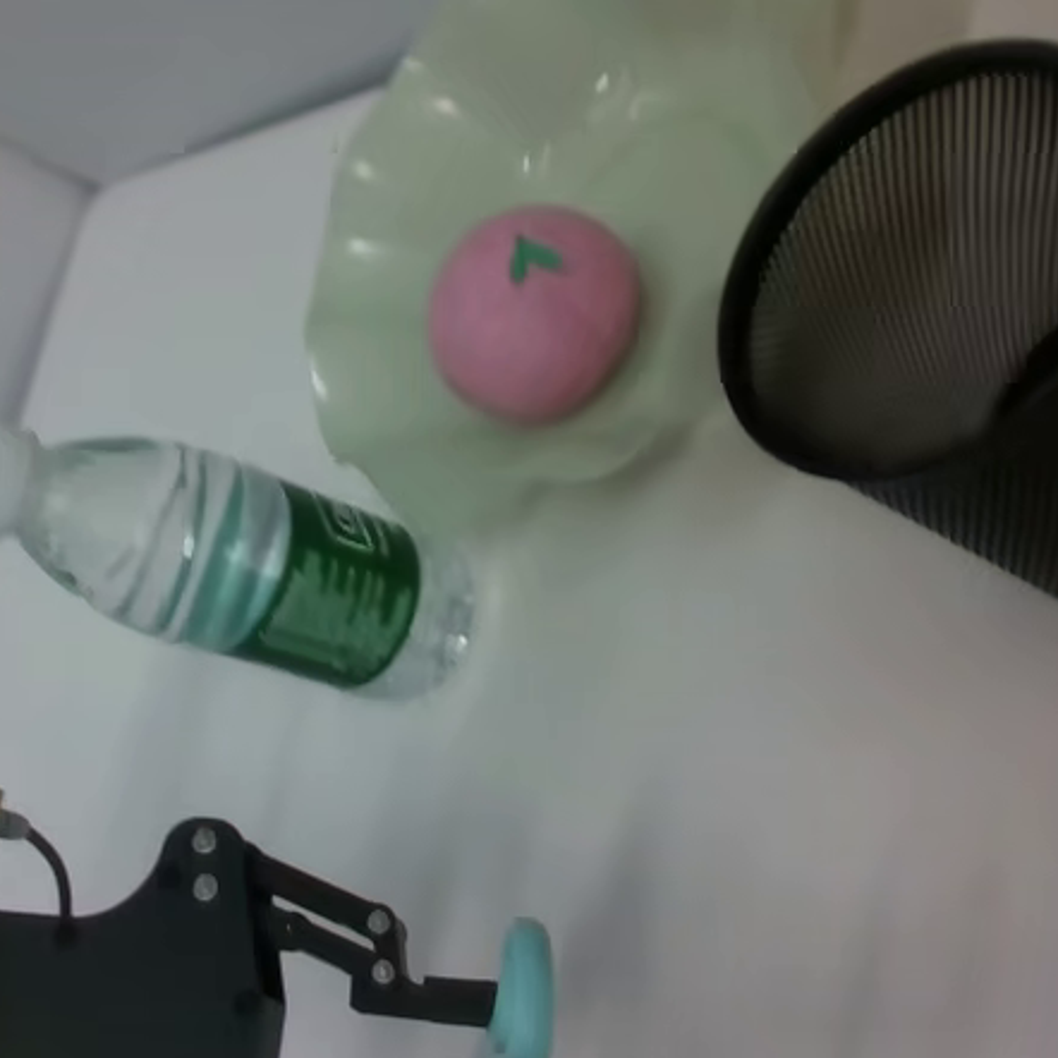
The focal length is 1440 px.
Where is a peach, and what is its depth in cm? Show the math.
Position in the image: (534, 314)
Endpoints: (469, 403), (595, 222)
Size in pixels = sqrt((595 - 469)^2 + (403 - 222)^2) = 221 px
True size ≈ 6.5 cm
Distance = focal length * true size / size in pixels = 1440 * 6.5 / 221 = 42.4 cm
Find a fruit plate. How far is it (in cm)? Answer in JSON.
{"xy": [625, 144], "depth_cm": 48.5}
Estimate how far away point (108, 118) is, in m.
0.755
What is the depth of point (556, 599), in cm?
45.3
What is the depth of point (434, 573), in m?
0.468
